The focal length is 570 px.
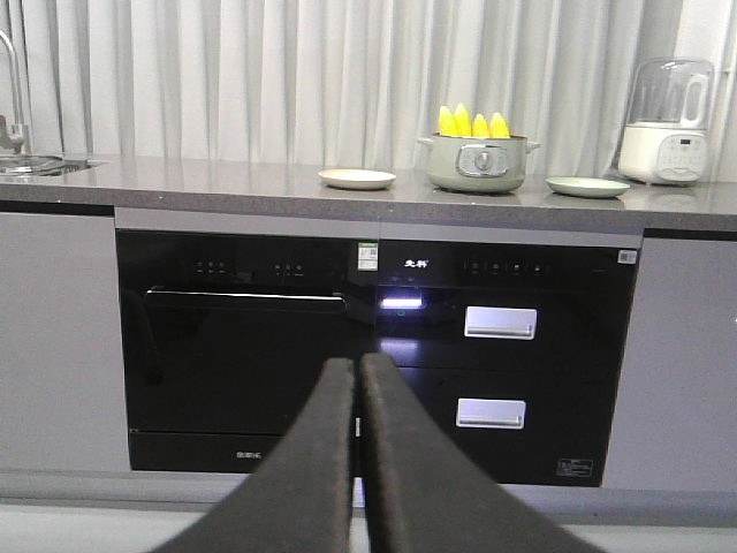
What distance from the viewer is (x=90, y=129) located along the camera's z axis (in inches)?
72.87

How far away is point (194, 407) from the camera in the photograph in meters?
1.369

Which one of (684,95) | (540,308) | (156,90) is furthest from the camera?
(156,90)

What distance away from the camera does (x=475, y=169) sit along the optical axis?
1.329 m

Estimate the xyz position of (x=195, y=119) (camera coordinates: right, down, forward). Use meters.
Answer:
(-0.514, -0.430, 1.826)

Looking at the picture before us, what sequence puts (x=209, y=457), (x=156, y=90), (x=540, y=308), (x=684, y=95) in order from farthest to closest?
1. (x=156, y=90)
2. (x=684, y=95)
3. (x=209, y=457)
4. (x=540, y=308)

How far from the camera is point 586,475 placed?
1.440 m

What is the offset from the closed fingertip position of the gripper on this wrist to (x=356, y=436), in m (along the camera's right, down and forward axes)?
(0.000, 0.002, -0.020)

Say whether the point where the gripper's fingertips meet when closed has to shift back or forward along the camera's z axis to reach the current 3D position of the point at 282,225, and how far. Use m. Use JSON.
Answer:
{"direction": "forward", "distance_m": 1.145}

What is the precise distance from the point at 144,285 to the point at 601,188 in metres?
1.089

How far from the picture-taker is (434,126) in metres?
1.830

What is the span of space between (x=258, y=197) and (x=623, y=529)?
48.16 inches

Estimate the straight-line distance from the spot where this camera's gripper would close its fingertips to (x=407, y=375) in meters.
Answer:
1.276

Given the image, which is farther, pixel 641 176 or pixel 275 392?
pixel 641 176

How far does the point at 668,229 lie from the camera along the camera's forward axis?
4.154ft

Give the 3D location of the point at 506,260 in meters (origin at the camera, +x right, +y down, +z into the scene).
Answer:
(0.341, 0.017, 1.293)

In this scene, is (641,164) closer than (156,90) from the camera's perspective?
Yes

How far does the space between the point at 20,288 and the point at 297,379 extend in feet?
2.154

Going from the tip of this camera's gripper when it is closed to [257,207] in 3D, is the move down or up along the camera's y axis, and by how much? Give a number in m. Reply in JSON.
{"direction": "up", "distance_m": 0.130}

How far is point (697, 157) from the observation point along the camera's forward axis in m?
1.643

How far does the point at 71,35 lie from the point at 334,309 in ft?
4.015

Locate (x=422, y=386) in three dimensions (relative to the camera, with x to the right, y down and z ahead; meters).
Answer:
(0.159, 0.321, 1.374)

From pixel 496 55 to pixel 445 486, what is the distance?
6.144 feet

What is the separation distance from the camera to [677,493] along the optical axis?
4.766ft

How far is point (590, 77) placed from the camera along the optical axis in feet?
5.806

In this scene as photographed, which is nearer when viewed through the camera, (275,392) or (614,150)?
(275,392)

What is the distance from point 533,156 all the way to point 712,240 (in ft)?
2.216
